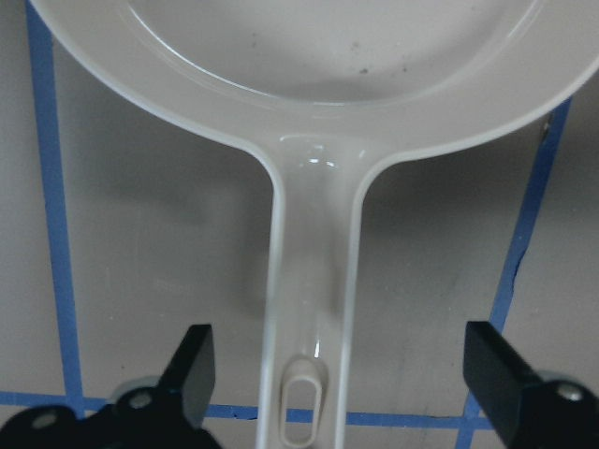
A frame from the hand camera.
From the camera's viewpoint, the closer of the spot at (271, 70) and the spot at (140, 365) is the spot at (271, 70).
The vector from the spot at (285, 207) to the spot at (271, 70) has a length of 71 mm.
Between the spot at (285, 207) and the spot at (548, 274), the one that comes first in depth is the spot at (285, 207).
The spot at (176, 189) lies at roughly 214 mm from the camera.
The spot at (181, 414) sits 94 mm from the camera.
The spot at (404, 135) appears at a camera distance of 168 mm.
In the real scene, the spot at (140, 365) and the spot at (548, 274) are separated by 232 mm, point to point.
